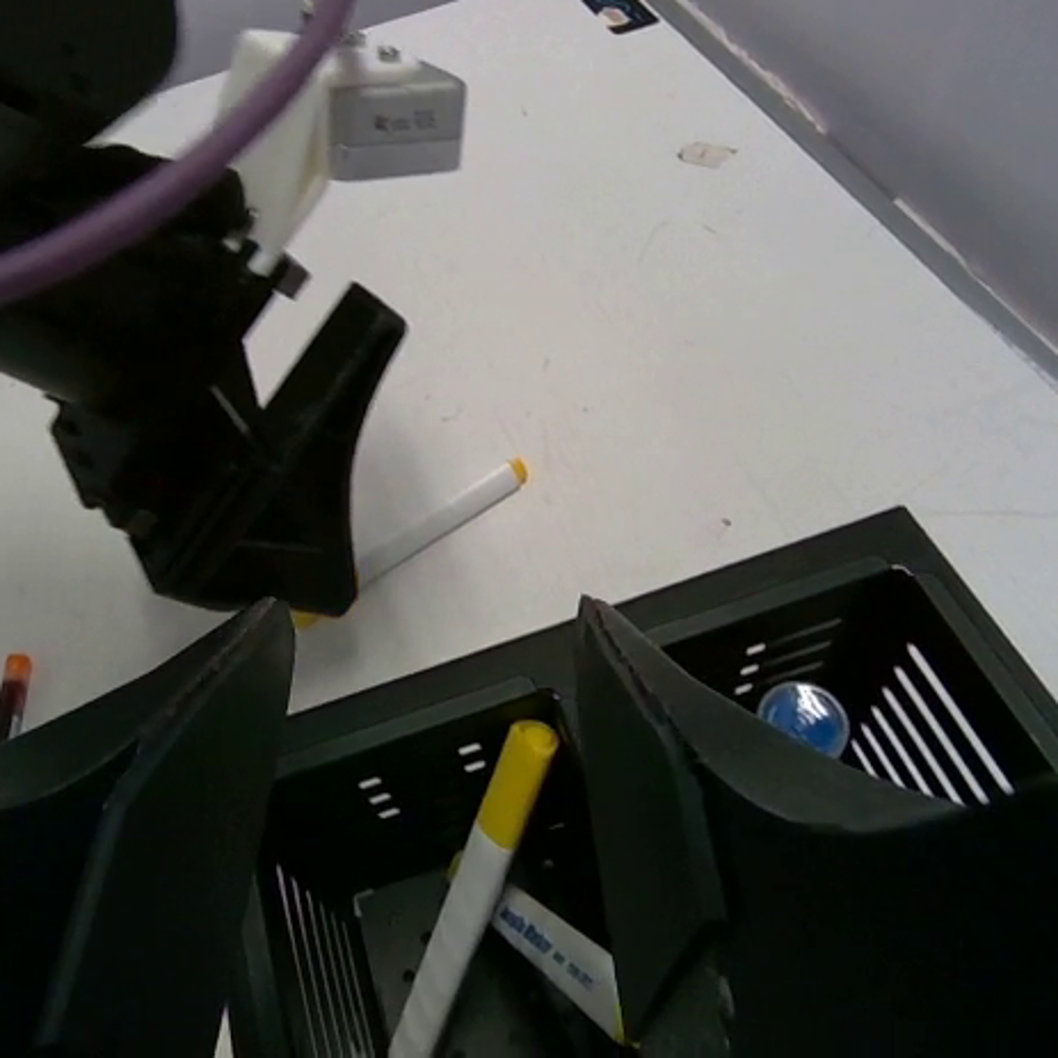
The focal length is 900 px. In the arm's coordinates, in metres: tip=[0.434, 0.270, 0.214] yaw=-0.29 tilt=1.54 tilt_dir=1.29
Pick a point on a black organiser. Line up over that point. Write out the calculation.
Black organiser: at (426, 702)
Where the gripper would land: (481, 810)
Error right in the image: about -0.011 m
Error up in the image: about 0.018 m
Image right, in the arm's axes = (cos(yaw), sin(yaw)) = (cos(-0.29), sin(-0.29)) = (0.958, -0.286)
Image up, in the arm's axes = (-sin(yaw), cos(yaw)) = (0.286, 0.958)
Move = error right * image right + error up * image up = -0.011 * (0.958, -0.286) + 0.018 * (0.286, 0.958) = (-0.005, 0.020) m
Goal = tip + move = (0.434, 0.270) + (-0.005, 0.020) = (0.429, 0.290) m
Distance to move = sqrt((-0.005)^2 + 0.020^2) = 0.021 m
Already lined up (within 0.02 m)? 0.021 >= 0.02, so no
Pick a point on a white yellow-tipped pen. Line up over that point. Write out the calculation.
White yellow-tipped pen: at (481, 878)
Where the gripper would land: (481, 810)
Error right in the image: about -0.001 m
Error up in the image: about -0.014 m
Image right, in the arm's axes = (cos(yaw), sin(yaw)) = (cos(-0.29), sin(-0.29)) = (0.958, -0.286)
Image up, in the arm's axes = (-sin(yaw), cos(yaw)) = (0.286, 0.958)
Move = error right * image right + error up * image up = -0.001 * (0.958, -0.286) + (-0.014) * (0.286, 0.958) = (-0.005, -0.013) m
Goal = tip + move = (0.434, 0.270) + (-0.005, -0.013) = (0.429, 0.257) m
Distance to move = sqrt((-0.005)^2 + (-0.013)^2) = 0.014 m
Already lined up (within 0.02 m)? 0.014 < 0.02, so yes
